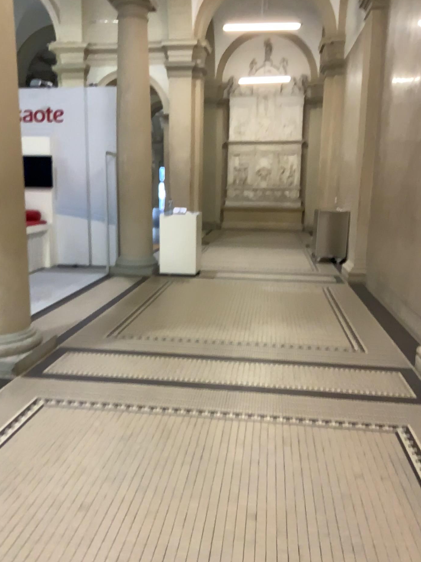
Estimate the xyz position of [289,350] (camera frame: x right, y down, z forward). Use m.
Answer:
(0.71, 0.62, 4.39)

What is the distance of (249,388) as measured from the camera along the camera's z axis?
3.58 m

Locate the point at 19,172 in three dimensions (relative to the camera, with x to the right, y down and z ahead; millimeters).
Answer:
(-1472, -834, 3745)

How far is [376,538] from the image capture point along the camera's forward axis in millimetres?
2075

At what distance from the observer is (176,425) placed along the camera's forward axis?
3016mm

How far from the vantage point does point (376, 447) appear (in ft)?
9.08

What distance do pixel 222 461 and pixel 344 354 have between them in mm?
1994

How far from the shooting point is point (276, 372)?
390cm

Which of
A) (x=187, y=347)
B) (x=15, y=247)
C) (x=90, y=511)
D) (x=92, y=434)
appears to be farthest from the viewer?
(x=187, y=347)

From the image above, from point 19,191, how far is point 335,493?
9.94 feet

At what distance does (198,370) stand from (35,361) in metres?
1.33

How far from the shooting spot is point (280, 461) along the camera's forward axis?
264cm

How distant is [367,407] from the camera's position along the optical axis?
3299 millimetres

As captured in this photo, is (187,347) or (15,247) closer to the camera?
(15,247)

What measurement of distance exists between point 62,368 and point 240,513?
7.04 feet

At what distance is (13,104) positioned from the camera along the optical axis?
3666 millimetres

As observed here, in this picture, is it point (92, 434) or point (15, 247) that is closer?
point (92, 434)

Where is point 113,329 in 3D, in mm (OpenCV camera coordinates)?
(-978, 487, 4892)

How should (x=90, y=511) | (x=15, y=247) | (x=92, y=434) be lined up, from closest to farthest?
(x=90, y=511) < (x=92, y=434) < (x=15, y=247)

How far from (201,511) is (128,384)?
1.54 m

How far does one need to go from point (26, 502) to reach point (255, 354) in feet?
7.93

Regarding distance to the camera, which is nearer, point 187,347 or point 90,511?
point 90,511

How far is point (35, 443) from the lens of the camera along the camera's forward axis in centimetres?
277
